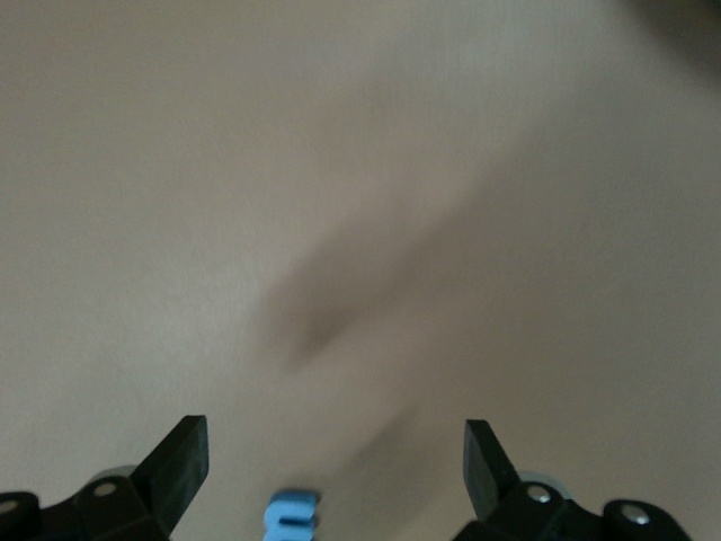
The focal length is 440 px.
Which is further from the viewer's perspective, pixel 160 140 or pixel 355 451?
pixel 355 451

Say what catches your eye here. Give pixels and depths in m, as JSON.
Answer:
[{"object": "blue letter", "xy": [292, 513], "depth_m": 0.216}]

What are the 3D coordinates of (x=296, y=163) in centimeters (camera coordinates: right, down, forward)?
(-3.0, -5.0, 19.5)

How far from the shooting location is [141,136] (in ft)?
0.633

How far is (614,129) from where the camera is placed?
0.634 ft

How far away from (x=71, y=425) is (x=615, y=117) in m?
0.296

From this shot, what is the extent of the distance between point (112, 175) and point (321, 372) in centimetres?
13.2

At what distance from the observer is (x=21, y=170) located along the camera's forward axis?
0.195 meters

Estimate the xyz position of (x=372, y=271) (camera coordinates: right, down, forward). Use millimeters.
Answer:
(4, -2, 203)

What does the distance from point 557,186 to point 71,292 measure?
0.757ft

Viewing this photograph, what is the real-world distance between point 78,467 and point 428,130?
0.238m

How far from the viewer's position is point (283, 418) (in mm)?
215

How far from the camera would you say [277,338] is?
0.208m

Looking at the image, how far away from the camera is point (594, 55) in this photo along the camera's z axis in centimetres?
18.8

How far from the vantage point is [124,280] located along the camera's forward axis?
0.667ft

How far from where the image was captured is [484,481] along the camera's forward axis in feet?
0.405

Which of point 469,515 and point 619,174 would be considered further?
point 469,515
